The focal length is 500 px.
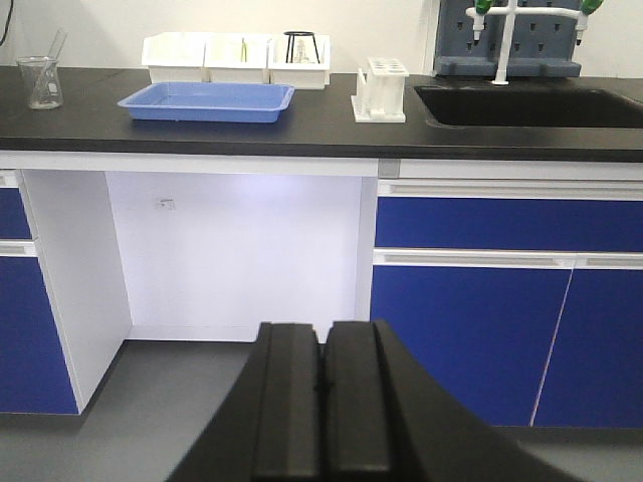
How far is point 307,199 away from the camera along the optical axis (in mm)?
1293

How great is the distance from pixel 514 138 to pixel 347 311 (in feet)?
2.398

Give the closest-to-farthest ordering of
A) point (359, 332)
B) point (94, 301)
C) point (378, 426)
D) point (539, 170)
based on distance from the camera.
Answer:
1. point (378, 426)
2. point (359, 332)
3. point (539, 170)
4. point (94, 301)

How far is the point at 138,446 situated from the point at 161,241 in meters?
0.513

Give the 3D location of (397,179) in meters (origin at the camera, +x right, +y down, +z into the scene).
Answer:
(0.136, -0.084, 0.889)

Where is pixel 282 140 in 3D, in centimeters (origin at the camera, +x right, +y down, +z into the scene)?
(-6.7, -15.0, 86.2)

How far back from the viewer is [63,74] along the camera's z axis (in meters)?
1.406

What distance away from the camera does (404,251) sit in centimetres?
95.0

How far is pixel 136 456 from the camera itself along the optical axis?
45.31 inches

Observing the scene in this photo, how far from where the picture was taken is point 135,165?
881 mm

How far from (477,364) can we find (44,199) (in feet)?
3.137

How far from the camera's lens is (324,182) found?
127.4 cm

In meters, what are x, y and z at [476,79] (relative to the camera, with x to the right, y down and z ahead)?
(0.430, -0.406, 1.378)

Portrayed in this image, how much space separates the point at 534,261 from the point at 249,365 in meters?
0.952

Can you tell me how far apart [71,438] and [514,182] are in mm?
1153

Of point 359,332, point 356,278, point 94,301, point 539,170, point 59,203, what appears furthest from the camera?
point 356,278

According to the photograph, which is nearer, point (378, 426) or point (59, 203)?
point (378, 426)

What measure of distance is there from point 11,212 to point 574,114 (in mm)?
1331

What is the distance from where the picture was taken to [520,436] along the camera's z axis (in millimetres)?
1189

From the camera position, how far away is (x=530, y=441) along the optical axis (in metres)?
1.172

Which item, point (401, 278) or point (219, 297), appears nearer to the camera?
point (401, 278)

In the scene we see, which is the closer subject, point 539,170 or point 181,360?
point 539,170

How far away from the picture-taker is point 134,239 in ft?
4.468
